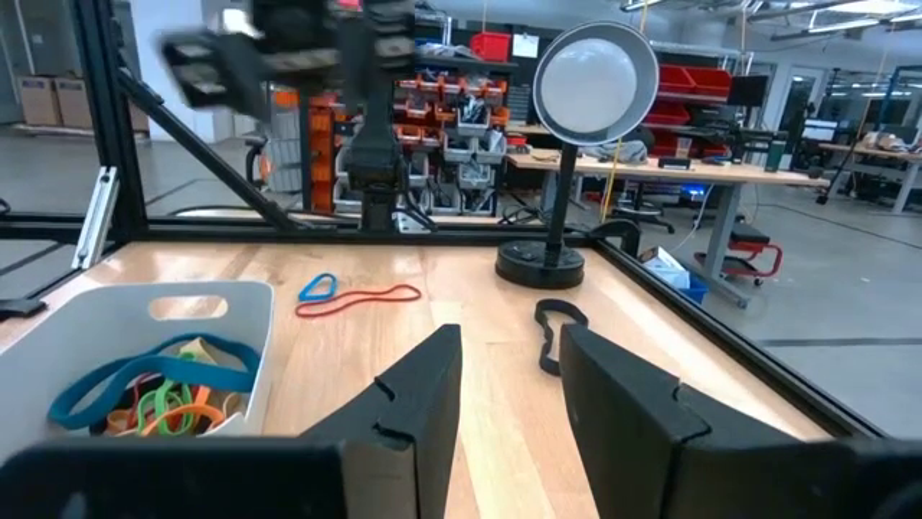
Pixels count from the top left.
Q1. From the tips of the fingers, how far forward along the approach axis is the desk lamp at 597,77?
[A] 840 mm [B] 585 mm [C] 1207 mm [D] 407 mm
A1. D

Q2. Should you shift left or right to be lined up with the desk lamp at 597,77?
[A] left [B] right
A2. B

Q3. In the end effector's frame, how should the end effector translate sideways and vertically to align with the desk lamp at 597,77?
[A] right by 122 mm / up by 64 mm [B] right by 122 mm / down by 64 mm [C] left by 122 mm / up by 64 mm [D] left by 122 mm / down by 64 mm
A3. A

